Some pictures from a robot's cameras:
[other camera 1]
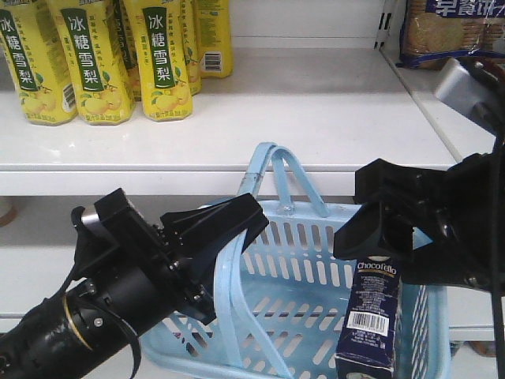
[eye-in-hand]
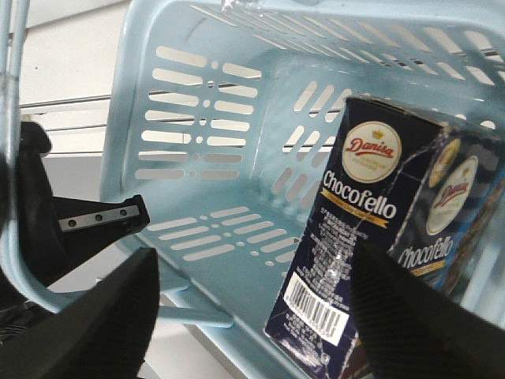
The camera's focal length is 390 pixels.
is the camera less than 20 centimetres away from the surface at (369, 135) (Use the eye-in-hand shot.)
yes
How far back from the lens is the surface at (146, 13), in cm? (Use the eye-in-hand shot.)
29.1
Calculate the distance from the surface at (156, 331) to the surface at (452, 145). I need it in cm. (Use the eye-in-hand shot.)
51.1
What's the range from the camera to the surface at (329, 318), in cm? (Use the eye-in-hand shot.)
16.2
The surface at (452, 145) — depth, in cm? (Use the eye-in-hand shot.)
14.2
